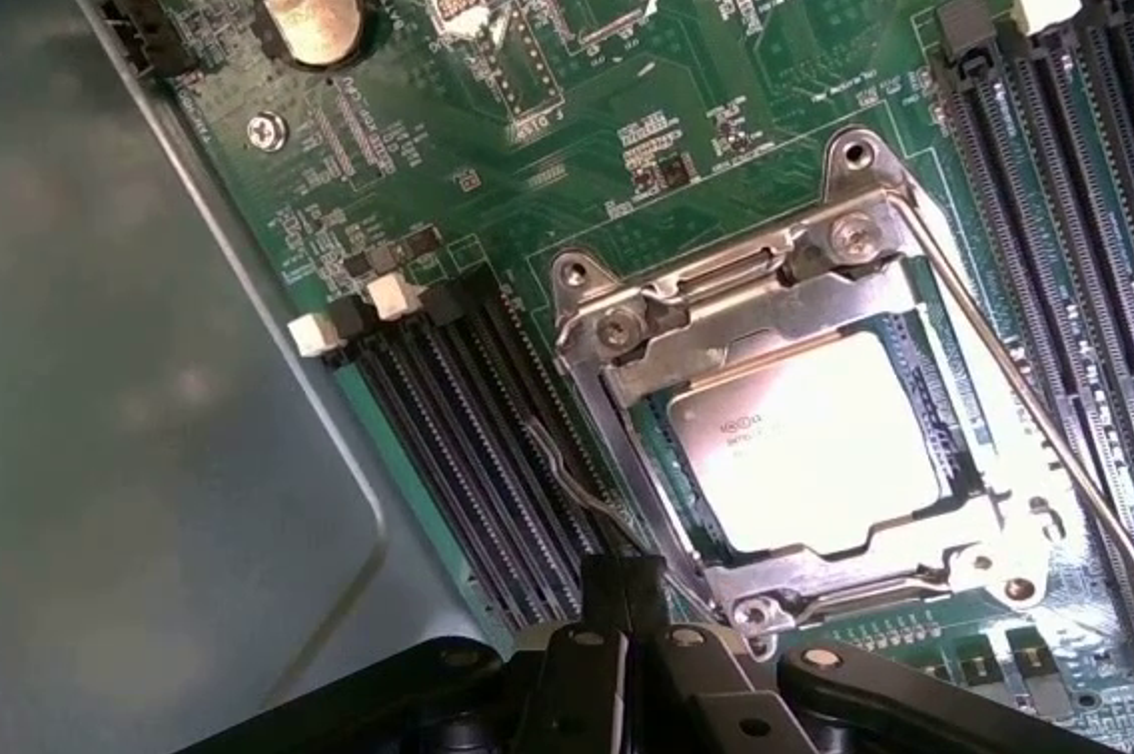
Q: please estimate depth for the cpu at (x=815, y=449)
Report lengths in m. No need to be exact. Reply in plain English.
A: The range from the camera to the cpu at (x=815, y=449) is 0.15m.
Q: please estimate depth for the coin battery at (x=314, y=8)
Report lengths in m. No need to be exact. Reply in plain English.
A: The range from the camera to the coin battery at (x=314, y=8) is 0.15m.
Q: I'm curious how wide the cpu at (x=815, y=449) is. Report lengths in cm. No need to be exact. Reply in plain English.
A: Measured across, the cpu at (x=815, y=449) comes to 4cm.
